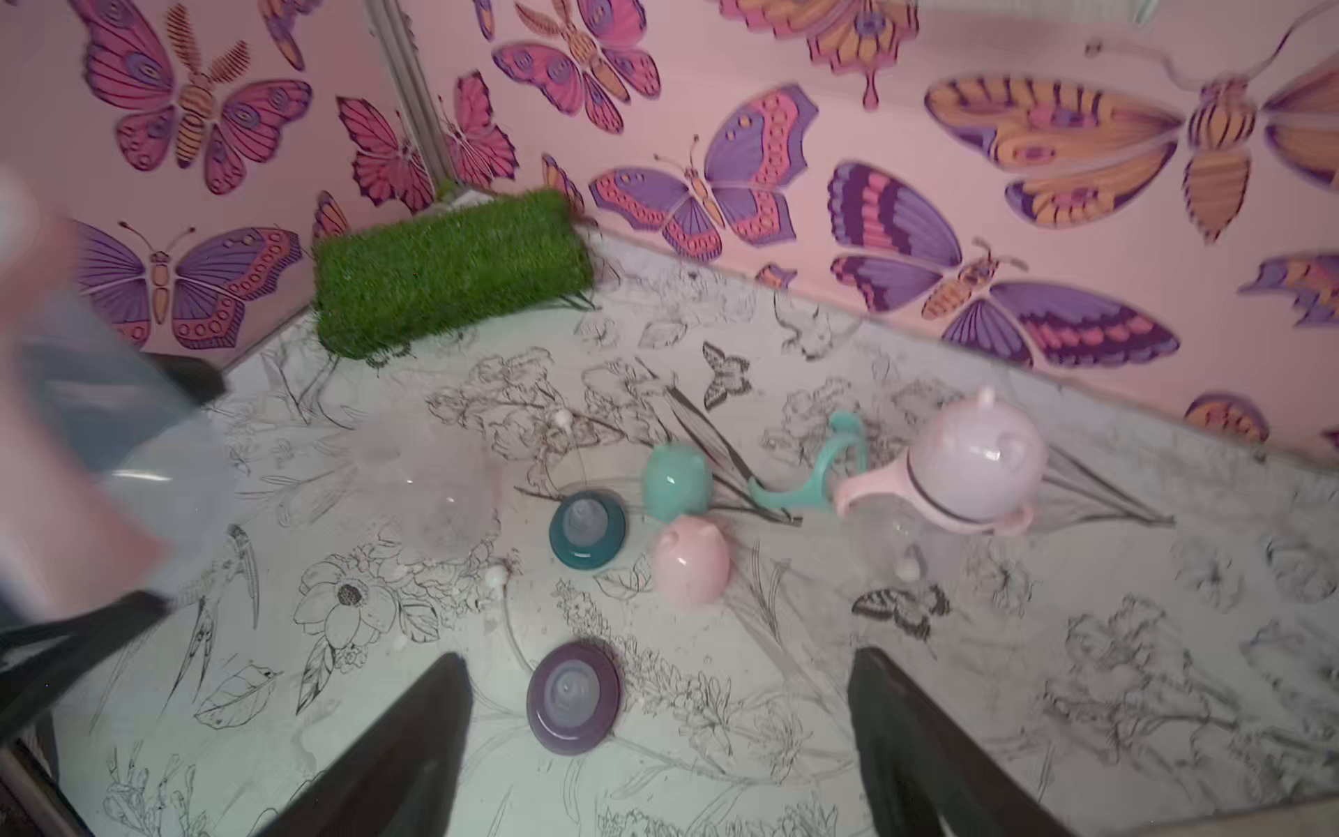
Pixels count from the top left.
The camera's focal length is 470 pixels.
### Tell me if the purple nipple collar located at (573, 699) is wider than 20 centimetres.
No.

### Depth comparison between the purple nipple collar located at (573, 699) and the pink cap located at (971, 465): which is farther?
The purple nipple collar is further away.

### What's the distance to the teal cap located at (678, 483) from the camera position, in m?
That's 0.42 metres.

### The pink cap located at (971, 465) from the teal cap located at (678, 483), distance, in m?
I get 0.22 metres.

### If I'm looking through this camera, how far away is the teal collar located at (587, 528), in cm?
Around 40 centimetres.

